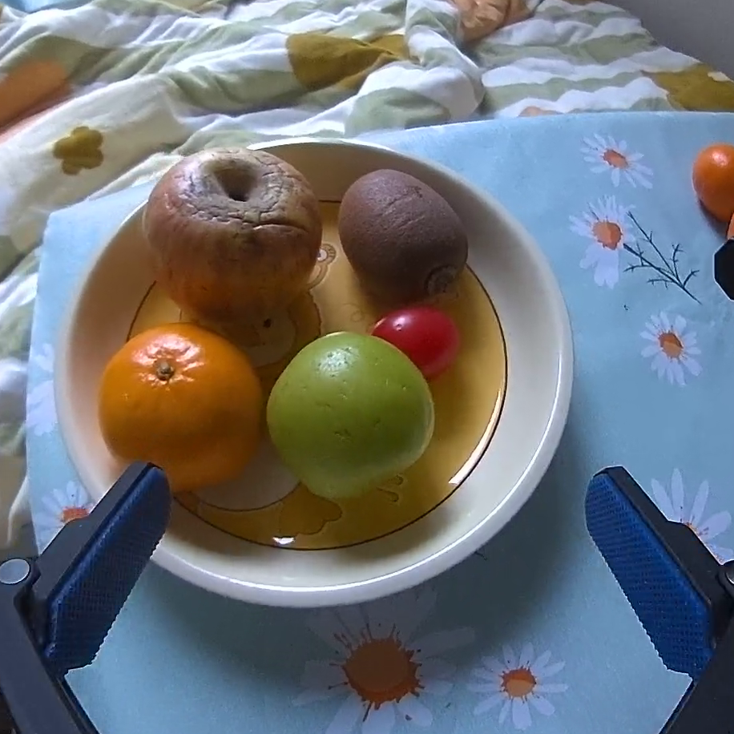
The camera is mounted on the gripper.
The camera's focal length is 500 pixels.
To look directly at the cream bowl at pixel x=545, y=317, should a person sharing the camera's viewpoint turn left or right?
right

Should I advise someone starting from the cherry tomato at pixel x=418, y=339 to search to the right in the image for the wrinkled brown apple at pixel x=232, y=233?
no

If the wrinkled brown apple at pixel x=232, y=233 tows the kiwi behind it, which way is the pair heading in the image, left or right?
left

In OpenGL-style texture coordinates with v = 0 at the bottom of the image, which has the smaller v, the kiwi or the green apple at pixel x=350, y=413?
the green apple

